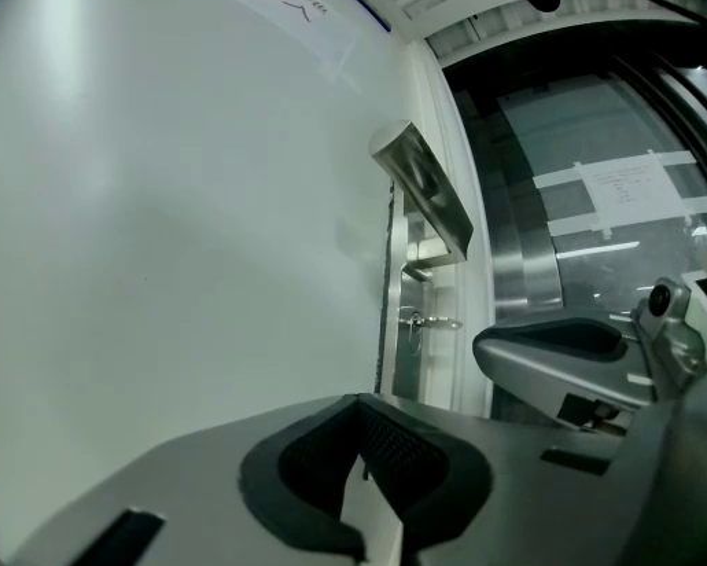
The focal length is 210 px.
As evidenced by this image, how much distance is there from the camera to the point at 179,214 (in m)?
0.07

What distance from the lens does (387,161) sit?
9.0 cm

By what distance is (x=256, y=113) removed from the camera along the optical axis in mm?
102

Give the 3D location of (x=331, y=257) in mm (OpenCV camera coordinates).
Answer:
(-14, -17, 135)

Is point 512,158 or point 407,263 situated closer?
point 407,263

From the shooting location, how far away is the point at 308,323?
116 millimetres

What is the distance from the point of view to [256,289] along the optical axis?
0.318 feet

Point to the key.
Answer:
[427, 323]

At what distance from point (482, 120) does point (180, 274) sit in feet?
3.54

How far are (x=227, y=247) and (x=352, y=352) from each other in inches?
3.90

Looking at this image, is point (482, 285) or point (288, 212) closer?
point (288, 212)

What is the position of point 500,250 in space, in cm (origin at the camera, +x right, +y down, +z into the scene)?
(36.2, -8.4, 44.8)

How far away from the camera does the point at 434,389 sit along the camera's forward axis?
7.63 inches

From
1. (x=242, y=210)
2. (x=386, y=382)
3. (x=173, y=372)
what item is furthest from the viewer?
(x=386, y=382)

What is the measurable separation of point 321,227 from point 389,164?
0.06 meters

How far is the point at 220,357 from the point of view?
80mm

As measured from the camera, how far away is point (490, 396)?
0.23 metres

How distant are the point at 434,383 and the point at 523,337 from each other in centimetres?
12.8
